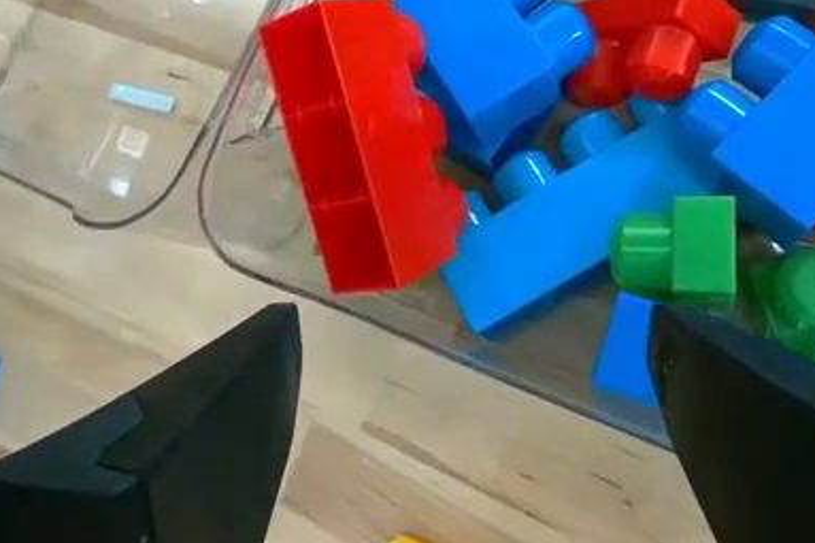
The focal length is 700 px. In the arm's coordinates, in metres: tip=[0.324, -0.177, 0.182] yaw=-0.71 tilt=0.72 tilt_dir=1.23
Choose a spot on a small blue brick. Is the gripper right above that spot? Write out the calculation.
Small blue brick: at (624, 356)
Where the gripper would land: (581, 392)
Gap right in the picture ~ 0.019 m
Gap up in the picture ~ 0.007 m
Picture right, in the arm's axes = (cos(yaw), sin(yaw)) = (cos(-0.71), sin(-0.71)) = (0.758, -0.652)
Picture up, in the arm's axes = (-sin(yaw), cos(yaw)) = (0.652, 0.758)
Move = gap right * picture right + gap up * picture up = 0.019 * (0.758, -0.652) + 0.007 * (0.652, 0.758) = (0.019, -0.007) m
Goal = tip + move = (0.324, -0.177) + (0.019, -0.007) = (0.343, -0.184) m
Distance to move = sqrt(0.019**2 + (-0.007)**2) = 0.02025 m
Lined up (within 0.02 m)? 0.02025 >= 0.02, so no
